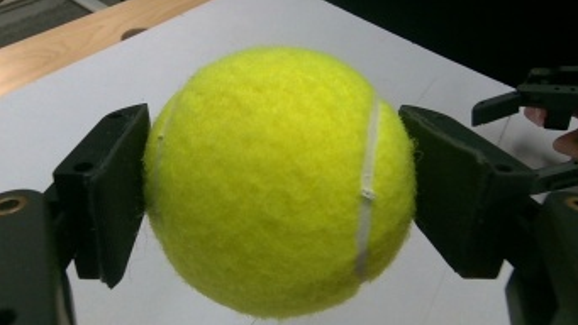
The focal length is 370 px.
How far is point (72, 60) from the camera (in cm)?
42.1
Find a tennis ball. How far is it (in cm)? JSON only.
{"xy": [280, 185], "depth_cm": 6.0}
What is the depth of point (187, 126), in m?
0.067
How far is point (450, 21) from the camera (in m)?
0.706
